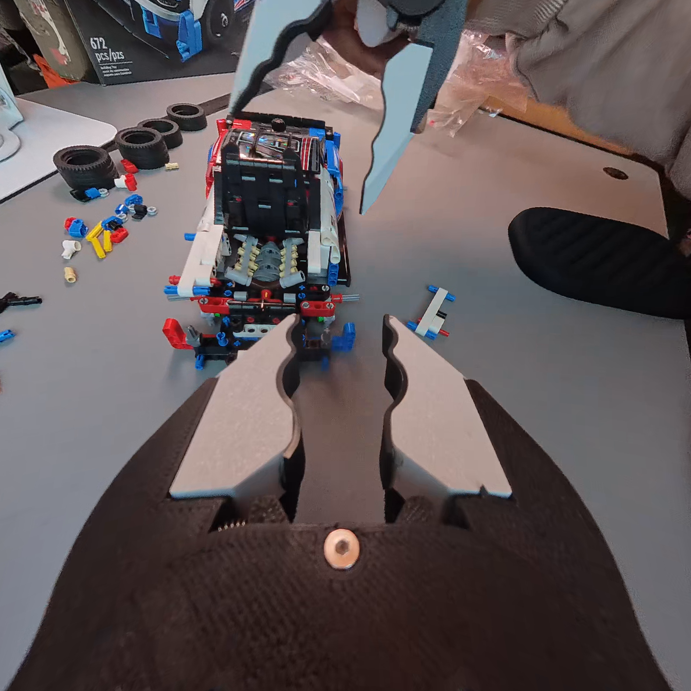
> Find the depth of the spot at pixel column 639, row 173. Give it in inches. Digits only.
18.0
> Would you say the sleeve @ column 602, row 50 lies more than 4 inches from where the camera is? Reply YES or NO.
YES
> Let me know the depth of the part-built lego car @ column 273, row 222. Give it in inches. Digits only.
7.7
